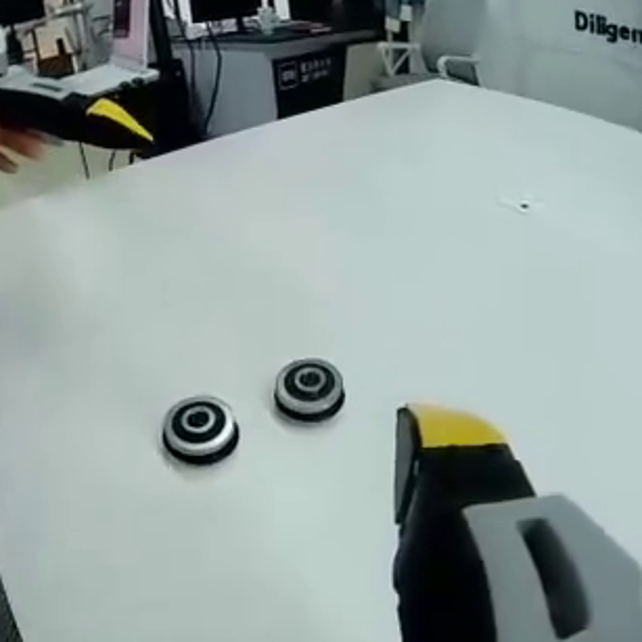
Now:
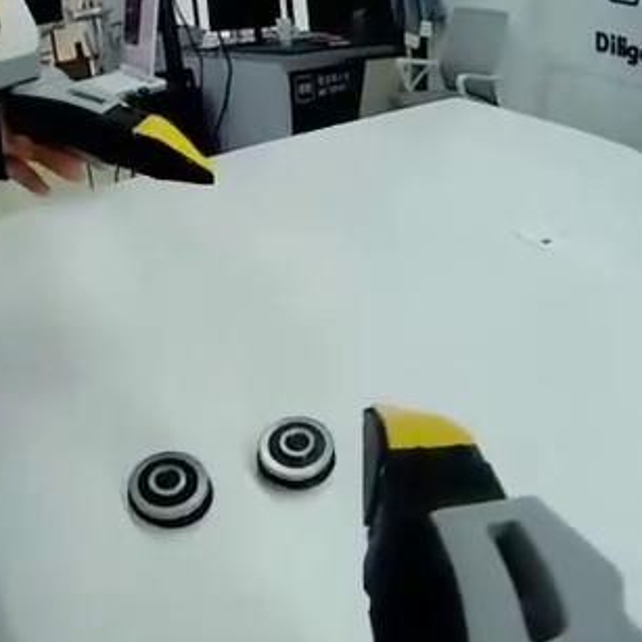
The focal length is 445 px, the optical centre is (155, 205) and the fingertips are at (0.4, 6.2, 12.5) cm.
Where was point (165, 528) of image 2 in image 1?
[196, 465]
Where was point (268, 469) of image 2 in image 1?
[285, 404]
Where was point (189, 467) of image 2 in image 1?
[217, 407]
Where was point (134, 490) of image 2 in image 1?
[169, 430]
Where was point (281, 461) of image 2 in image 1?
[296, 396]
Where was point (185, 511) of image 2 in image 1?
[214, 447]
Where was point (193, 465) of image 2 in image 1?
[220, 405]
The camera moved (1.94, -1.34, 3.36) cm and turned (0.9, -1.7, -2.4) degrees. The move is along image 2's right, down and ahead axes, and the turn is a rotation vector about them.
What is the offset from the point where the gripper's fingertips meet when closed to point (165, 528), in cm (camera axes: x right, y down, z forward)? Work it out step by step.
Match in image 1: (196, 465)
Lens distortion: too large to triangulate
Depth by eye ≈ 18.7 cm
Right of the camera ≈ 0.5 cm
Down from the camera ≈ 16.8 cm
Offset = (right, down, depth) - fingertips = (0.5, 16.8, 18.7) - (0.4, 6.2, 12.5) = (0.1, 10.6, 6.2) cm
Between the fingers? no
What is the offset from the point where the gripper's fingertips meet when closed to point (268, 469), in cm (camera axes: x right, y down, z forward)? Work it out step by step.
Match in image 1: (285, 404)
Lens distortion: too large to triangulate
Depth by eye ≈ 19.7 cm
Right of the camera ≈ 5.9 cm
Down from the camera ≈ 13.7 cm
Offset = (right, down, depth) - fingertips = (5.9, 13.7, 19.7) - (0.4, 6.2, 12.5) = (5.5, 7.5, 7.2) cm
Between the fingers? no
